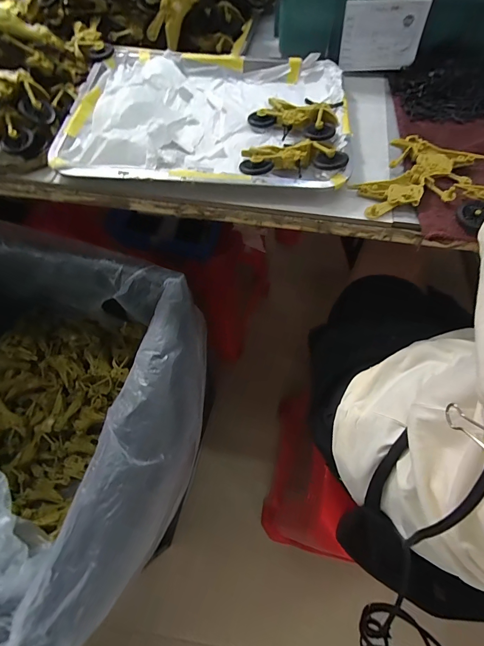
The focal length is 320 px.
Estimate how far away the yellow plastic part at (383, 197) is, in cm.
35.7
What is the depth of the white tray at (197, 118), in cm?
41.0
